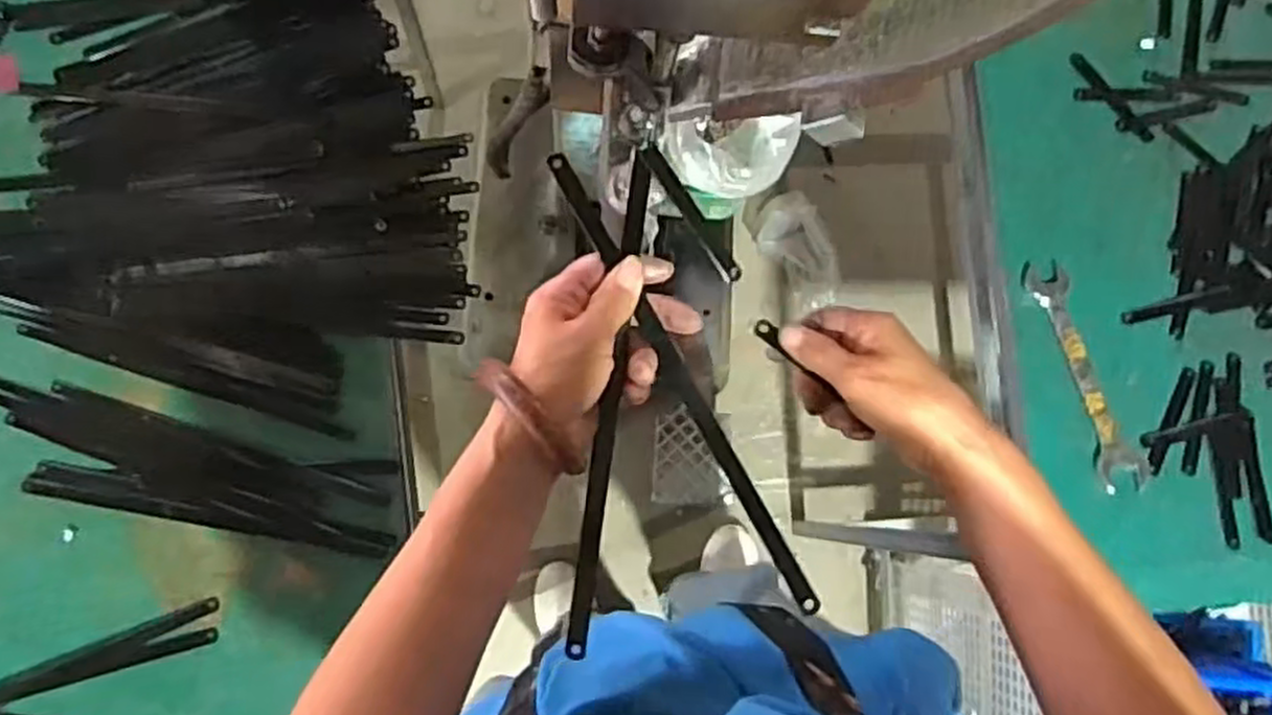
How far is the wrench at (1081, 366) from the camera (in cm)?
70.7
